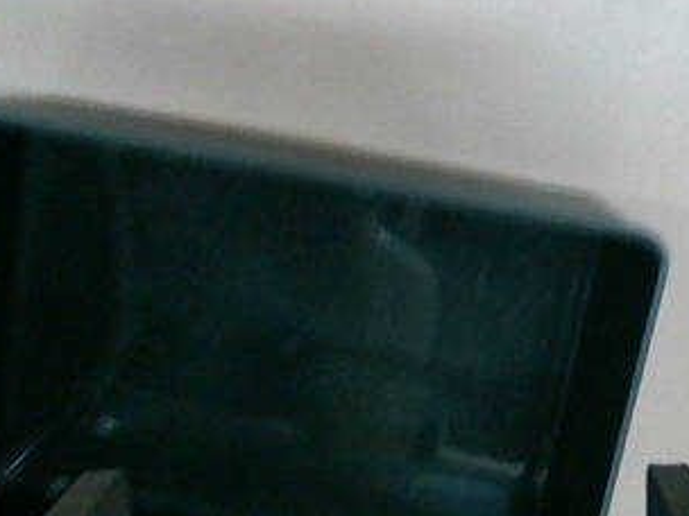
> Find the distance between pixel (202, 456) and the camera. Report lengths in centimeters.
Around 51.6 cm.
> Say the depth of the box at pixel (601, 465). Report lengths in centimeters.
Roughly 39.5 cm.
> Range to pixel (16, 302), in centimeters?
Roughly 50.5 cm.
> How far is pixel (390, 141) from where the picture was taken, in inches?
I'd say 17.6 in.
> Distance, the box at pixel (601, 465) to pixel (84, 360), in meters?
Straight line: 0.284 m.
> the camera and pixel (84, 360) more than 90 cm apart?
no
